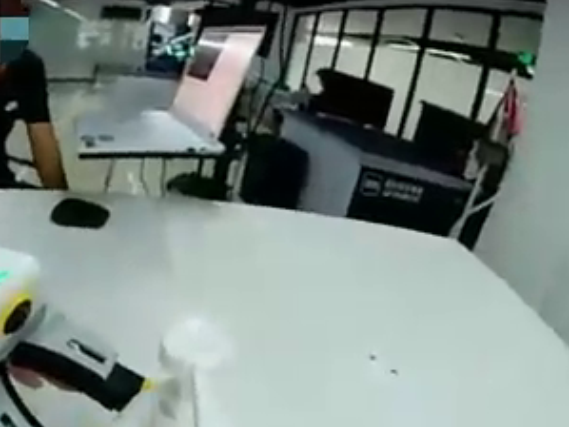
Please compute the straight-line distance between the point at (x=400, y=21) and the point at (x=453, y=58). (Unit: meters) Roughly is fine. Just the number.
1.0
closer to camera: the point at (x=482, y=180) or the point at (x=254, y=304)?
point at (x=254, y=304)
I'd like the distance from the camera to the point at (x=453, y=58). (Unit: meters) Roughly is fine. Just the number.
3.8
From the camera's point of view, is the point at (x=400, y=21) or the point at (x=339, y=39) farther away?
point at (x=339, y=39)
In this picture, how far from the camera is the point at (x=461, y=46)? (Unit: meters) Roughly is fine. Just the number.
3.7
